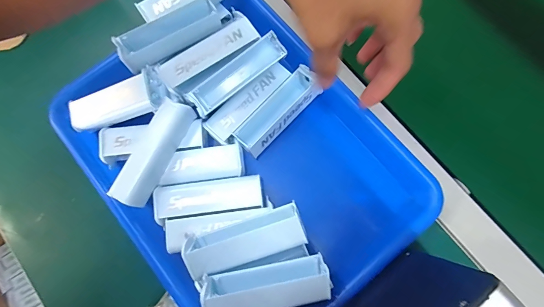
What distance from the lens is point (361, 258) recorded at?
286 millimetres

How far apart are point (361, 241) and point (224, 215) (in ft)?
0.433

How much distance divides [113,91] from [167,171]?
9.2 centimetres

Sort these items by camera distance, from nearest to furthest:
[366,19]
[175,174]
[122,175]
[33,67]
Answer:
[366,19] < [122,175] < [175,174] < [33,67]

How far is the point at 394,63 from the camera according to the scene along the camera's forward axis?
0.739ft

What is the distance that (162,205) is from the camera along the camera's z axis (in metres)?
0.289

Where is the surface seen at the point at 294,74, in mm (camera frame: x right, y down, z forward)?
(23, -80, 311)

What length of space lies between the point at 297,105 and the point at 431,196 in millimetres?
151

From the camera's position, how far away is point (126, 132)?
30.8cm

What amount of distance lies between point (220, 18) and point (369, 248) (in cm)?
27.5

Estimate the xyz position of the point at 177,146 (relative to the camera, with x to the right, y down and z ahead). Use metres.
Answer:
(-0.092, -0.007, 0.299)

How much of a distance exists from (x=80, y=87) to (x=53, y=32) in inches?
4.33

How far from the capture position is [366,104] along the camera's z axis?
0.862 feet

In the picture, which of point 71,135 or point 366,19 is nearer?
point 366,19

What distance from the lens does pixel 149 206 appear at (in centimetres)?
28.9

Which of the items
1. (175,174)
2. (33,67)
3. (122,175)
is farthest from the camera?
(33,67)

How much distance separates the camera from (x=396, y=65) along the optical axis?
22.8 cm

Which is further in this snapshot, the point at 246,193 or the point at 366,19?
the point at 246,193

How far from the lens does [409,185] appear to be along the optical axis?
0.294 metres

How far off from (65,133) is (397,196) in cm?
33.8

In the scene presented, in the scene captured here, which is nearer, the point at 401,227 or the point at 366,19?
the point at 366,19

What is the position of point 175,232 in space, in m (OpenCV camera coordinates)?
(-0.090, 0.073, 0.286)

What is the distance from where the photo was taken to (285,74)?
1.024 feet
